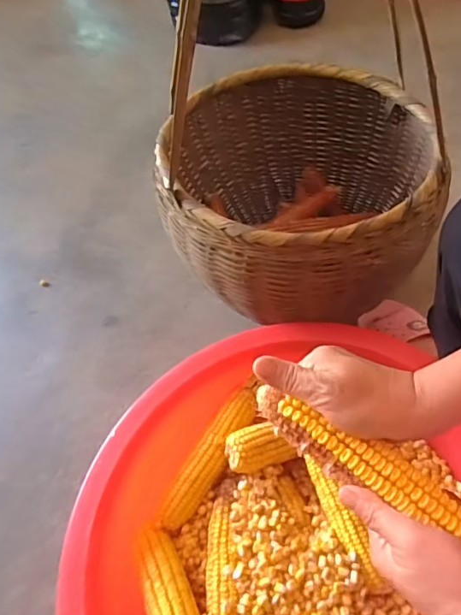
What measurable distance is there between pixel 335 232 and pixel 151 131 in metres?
0.758

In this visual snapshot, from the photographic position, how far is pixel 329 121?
0.845 m

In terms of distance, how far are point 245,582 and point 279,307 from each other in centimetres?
32.1

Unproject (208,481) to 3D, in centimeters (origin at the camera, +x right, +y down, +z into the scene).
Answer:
(-2.2, 21.9, 64.4)

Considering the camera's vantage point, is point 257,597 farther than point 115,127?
No

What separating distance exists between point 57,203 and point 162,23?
27.98 inches

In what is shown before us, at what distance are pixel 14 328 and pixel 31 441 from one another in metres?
0.229

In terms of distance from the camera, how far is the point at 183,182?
0.833 metres

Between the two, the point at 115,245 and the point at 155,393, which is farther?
the point at 115,245

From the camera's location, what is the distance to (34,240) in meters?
1.083

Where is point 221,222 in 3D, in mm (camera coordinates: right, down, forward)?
(-6, -103, 592)

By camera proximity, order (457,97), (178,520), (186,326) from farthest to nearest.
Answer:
1. (457,97)
2. (186,326)
3. (178,520)

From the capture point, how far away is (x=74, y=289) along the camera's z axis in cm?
98.2

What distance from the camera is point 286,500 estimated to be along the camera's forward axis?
607 mm

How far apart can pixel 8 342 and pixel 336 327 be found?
0.596m

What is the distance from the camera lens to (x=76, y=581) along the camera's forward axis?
55.6 centimetres

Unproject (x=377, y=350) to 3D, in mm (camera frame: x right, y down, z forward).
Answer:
(202, 56, 642)

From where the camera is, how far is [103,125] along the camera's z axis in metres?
1.273

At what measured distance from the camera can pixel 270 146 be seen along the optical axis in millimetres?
896

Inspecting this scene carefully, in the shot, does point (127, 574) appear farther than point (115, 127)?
No

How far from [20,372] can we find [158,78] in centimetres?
84.6

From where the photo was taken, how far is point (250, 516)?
0.593 meters

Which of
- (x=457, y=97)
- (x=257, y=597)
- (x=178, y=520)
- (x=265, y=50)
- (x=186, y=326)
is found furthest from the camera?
(x=265, y=50)
